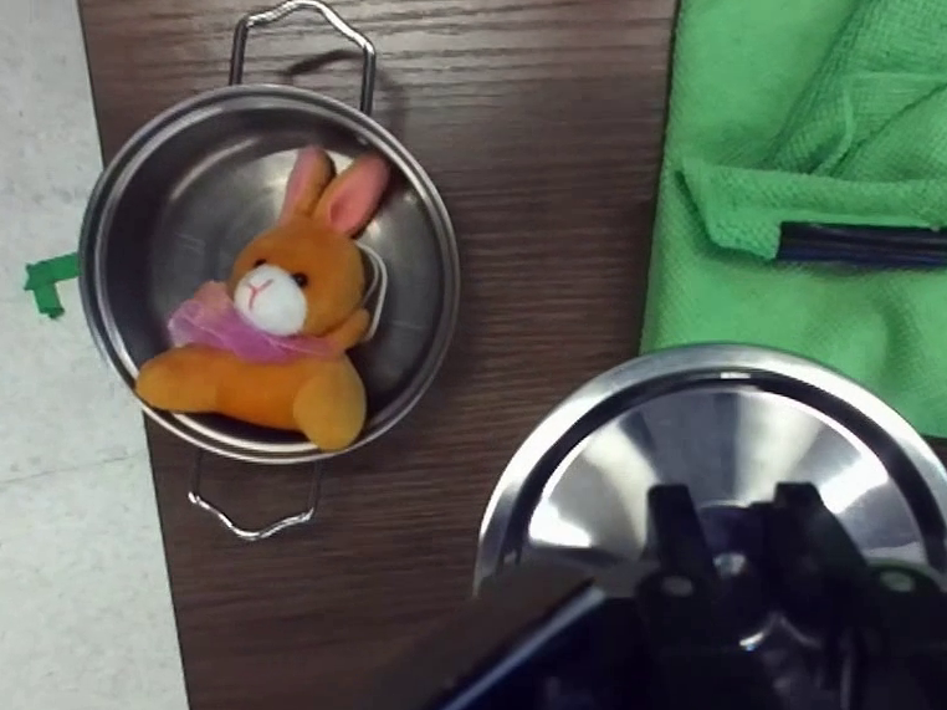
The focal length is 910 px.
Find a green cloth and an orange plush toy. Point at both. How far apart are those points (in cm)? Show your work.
Green cloth: pixel (832, 97), depth ≈ 25.0 cm
Orange plush toy: pixel (257, 368), depth ≈ 24.9 cm
Gap across the image ≈ 17.4 cm
Depth gap = 25.0 - 24.9 = 0.1 cm
Total distance = √(gap across the image² + depth gap²) = √(17.4² + 0.1²) = 17.4 cm
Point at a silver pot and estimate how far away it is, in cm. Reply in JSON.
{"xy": [185, 200], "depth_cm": 25.9}
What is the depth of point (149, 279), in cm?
25.8
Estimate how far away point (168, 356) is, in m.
0.246
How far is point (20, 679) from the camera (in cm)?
105.4
